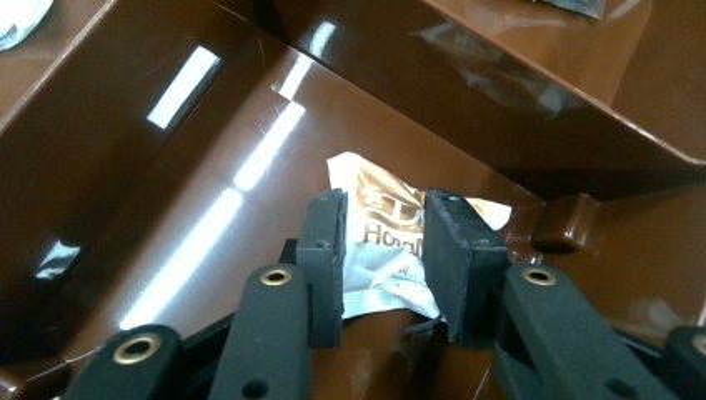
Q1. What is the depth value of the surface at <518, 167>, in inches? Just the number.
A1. 4.5

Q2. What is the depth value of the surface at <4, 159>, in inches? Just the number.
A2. 2.6

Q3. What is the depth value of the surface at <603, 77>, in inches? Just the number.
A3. 5.3

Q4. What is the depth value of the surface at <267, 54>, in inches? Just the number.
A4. 4.8

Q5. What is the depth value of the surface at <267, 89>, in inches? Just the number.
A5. 4.7

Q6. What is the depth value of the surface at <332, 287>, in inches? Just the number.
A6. 2.8

